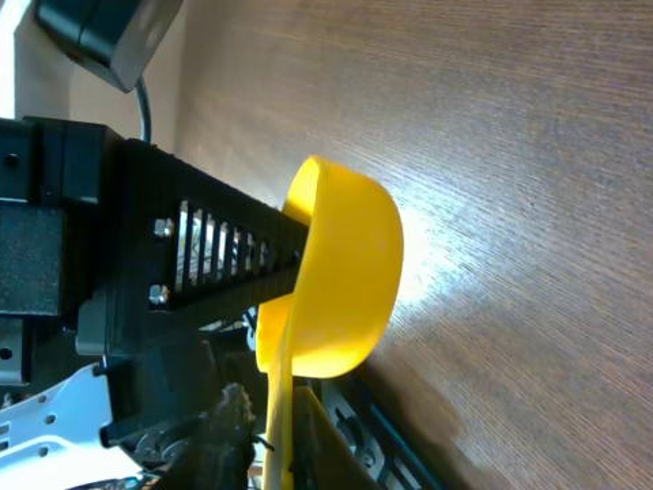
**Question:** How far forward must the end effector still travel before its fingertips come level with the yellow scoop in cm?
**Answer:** Around 3 centimetres

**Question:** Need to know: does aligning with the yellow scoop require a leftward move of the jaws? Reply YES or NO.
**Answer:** NO

